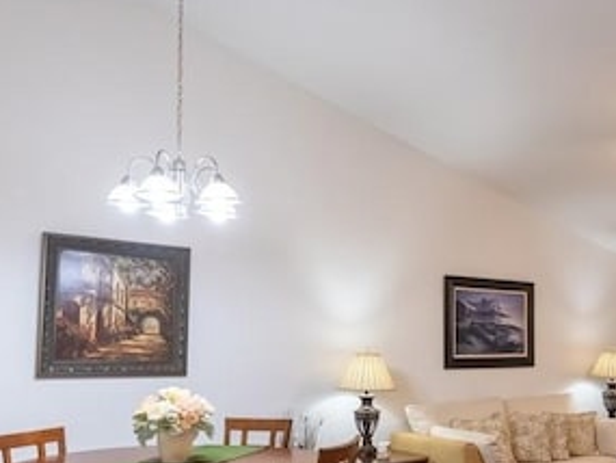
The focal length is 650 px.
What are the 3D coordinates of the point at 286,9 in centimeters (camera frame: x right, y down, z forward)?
(-9, -129, 417)

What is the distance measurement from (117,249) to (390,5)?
2.15 m

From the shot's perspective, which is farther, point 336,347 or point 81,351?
point 336,347

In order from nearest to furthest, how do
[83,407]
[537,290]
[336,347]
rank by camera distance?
[83,407] → [336,347] → [537,290]

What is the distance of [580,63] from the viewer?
3775mm

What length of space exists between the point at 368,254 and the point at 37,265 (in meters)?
2.25

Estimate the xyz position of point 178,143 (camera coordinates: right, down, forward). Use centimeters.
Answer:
(-78, -53, 444)

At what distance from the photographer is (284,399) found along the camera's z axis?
4582 mm

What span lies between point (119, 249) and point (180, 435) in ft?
5.12

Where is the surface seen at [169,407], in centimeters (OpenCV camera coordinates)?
(-61, 80, 302)

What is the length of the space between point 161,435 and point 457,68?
2.79 m

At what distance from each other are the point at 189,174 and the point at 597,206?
11.7ft

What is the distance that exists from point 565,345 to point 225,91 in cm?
386

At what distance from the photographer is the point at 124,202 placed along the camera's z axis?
299cm

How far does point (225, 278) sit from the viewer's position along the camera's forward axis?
4.53 meters

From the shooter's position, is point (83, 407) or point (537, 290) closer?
point (83, 407)

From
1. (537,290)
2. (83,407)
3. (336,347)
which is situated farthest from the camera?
(537,290)

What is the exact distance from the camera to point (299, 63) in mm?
4758

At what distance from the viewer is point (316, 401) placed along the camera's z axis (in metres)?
4.71

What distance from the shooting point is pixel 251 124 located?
4.81m

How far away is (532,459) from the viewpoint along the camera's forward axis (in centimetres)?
462

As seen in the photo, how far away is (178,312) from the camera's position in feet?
14.2

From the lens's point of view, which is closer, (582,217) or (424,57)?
(424,57)
